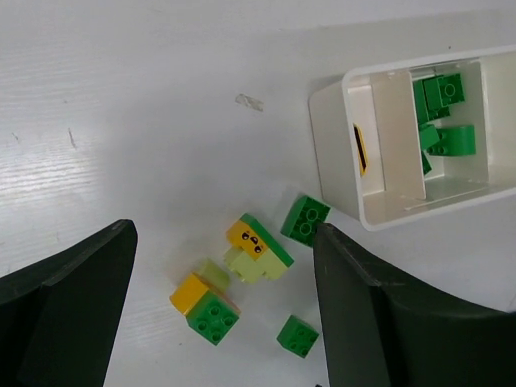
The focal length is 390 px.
After turning this image a quarter turn counterclockwise, is the green brick located at column 212, row 318 below or above the dark green lego located at column 297, row 337?
Answer: Below
If the arm picks up objects in order from the left of the image to the right, which does it grab first, the green brick located at column 212, row 318 or the dark green lego located at column 297, row 337?
Answer: The green brick
